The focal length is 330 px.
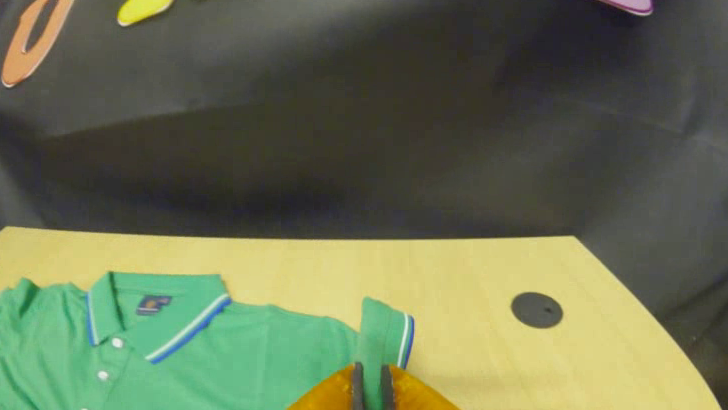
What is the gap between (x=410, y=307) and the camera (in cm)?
26.8

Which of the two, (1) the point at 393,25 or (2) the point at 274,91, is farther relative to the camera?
(2) the point at 274,91

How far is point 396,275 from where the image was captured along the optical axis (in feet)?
1.026

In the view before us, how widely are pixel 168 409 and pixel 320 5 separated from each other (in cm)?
41.7

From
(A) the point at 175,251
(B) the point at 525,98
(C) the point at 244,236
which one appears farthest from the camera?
(C) the point at 244,236

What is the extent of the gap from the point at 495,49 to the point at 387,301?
0.303 meters

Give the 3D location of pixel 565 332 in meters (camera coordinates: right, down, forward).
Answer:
(0.177, 0.125, 0.221)

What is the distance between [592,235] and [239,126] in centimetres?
49.0

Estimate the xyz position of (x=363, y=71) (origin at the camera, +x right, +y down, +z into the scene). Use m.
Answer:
(-0.002, -0.154, 0.300)

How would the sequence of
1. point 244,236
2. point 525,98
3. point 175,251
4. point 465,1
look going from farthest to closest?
1. point 244,236
2. point 175,251
3. point 525,98
4. point 465,1

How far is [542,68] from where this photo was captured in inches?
10.84

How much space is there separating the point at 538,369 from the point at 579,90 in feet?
1.062

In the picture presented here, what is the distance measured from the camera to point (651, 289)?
1.103ft

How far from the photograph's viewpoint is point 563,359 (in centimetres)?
19.4

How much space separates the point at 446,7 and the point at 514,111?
146mm

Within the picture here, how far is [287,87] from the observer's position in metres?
0.312

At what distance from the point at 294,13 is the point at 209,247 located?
1.054ft

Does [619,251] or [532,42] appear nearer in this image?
[532,42]

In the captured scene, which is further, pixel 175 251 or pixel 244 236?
pixel 244 236

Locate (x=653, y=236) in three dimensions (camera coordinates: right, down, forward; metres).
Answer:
(0.430, 0.043, 0.331)

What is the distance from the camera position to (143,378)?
168 millimetres

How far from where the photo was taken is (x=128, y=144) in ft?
1.150

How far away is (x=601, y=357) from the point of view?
18.6 cm
